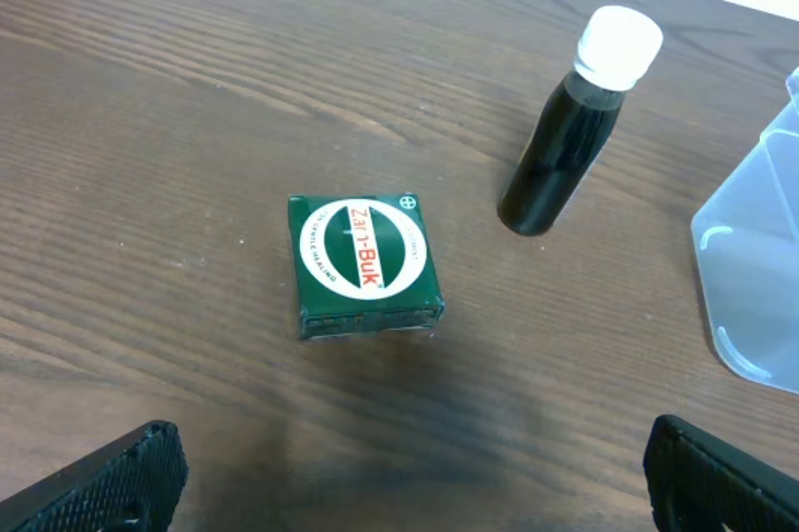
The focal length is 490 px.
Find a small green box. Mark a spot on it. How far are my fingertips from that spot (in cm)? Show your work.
Where the fingertips would meet: at (397, 445), depth ≈ 9.5 cm
Small green box: at (367, 284), depth ≈ 20.6 cm
Forward = object depth - fingertip depth = 20.6 - 9.5 = 11.1 cm
Right of the fingertips ≈ -1.4 cm
Down from the fingertips ≈ -2.9 cm
Total distance = √(forward² + right² + down²) = √(11.1² + (-1.4)² + (-2.9)²) = 11.6 cm
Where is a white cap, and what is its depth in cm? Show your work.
Pixel: (621, 38)
Opposite edges: (584, 31), (649, 64)
Apparent size = √((649 - 584)² + (64 - 31)²) = 73 px
Physical size ≈ 2.9 cm
Depth = focal length × physical size / apparent size = 490 × 2.9 / 73 = 19.5 cm
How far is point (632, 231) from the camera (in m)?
0.29
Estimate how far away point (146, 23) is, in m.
0.32
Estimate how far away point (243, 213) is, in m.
0.25
